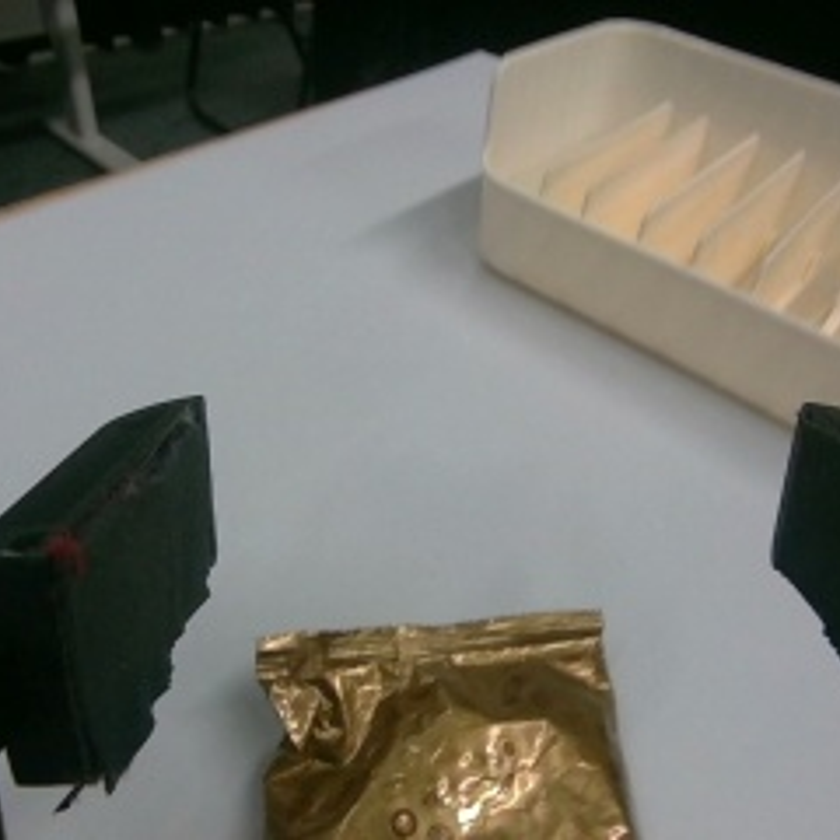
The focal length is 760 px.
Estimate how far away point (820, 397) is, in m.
0.286
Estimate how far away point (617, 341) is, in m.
0.341
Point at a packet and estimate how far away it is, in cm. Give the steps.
Location: (446, 736)
Edges: (281, 739), (613, 724)
Apparent size = √((613 - 281)² + (739 - 724)²) = 332 px
Actual size ≈ 8.3 cm
Distance from the camera = focal length · actual size / apparent size = 760 · 8.3 / 332 = 19.0 cm
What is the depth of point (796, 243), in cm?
31.5
